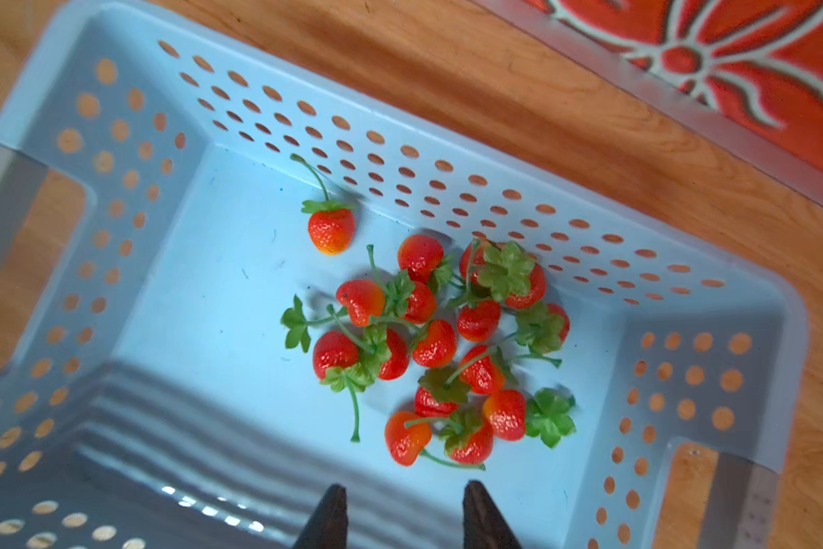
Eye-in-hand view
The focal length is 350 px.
1. what sideways move puts the gripper in line with the small red green-capped strawberry @ (360, 293), in cm? Roughly is fine.
3 centimetres left
2. Before grasping the light-blue perforated basket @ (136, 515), should you move the gripper right?
no
3. What vertical jog, in the gripper's frame, puts the fingertips in line with the small red green-capped strawberry @ (360, 293), in cm? Roughly is fine.
1 centimetre up
